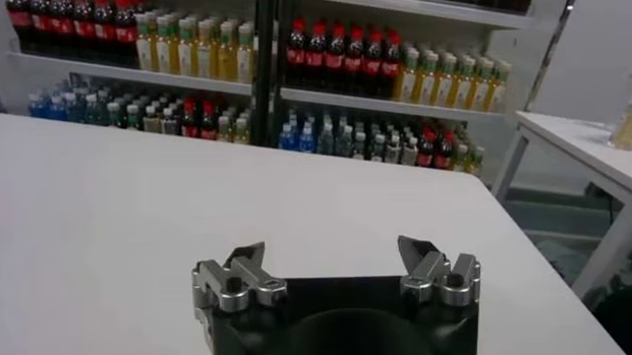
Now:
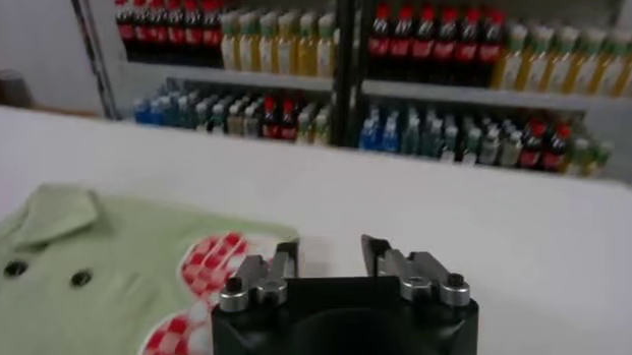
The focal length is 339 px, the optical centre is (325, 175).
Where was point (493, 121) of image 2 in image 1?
[395, 128]
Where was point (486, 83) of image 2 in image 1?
[389, 95]
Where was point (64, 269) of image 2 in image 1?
out of view
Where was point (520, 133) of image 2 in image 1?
[416, 139]
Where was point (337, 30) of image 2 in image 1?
[256, 38]
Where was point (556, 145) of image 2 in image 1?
[444, 149]
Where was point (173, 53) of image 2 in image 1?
[80, 47]
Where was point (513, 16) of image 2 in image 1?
[409, 40]
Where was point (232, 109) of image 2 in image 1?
[149, 109]
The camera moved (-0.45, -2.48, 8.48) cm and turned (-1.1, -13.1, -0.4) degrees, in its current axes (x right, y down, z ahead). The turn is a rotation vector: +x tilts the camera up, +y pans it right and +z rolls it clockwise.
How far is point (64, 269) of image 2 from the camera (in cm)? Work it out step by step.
In image 1: out of view, so can't triangulate
Depth by eye ≈ 31.9 cm
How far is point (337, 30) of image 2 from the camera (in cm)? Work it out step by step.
In image 1: (256, 38)
Lens distortion: small
With the camera's turn undone = (256, 38) rotated by (1.1, 13.1, 0.4) degrees = (335, 33)
Parallax in y = 33 − 30 = 3 px, too small to triangulate
Depth by eye ≈ 104.4 cm
